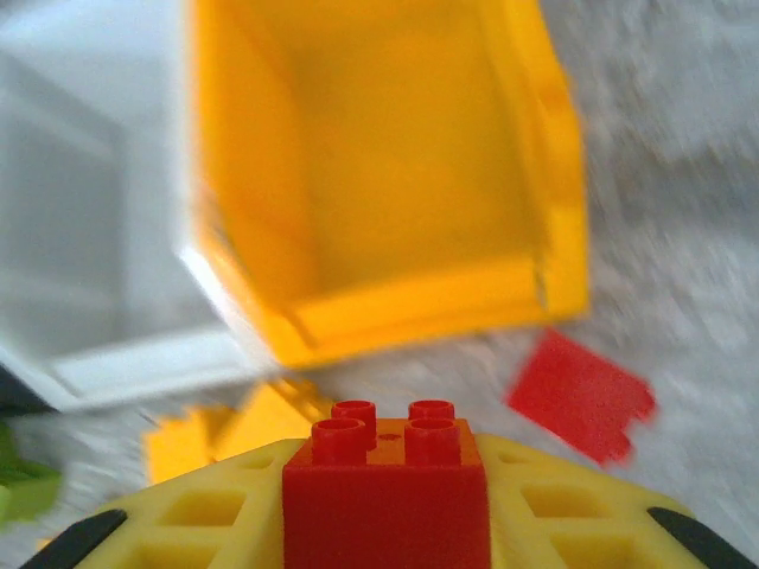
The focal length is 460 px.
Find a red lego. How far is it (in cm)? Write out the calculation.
Position in the image: (386, 474)
Endpoints: (282, 484), (486, 484)
Span in the image = 486 - 282 = 204 px
Actual span ~ 3.1 cm
Depth = focal length * actual span / span in the image = 460 * 3.1 / 204 = 7.0 cm
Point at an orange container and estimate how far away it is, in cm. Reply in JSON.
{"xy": [415, 302], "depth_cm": 16.7}
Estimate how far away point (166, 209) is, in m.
0.262
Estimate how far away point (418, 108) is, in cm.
22.5
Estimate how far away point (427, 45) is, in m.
0.230
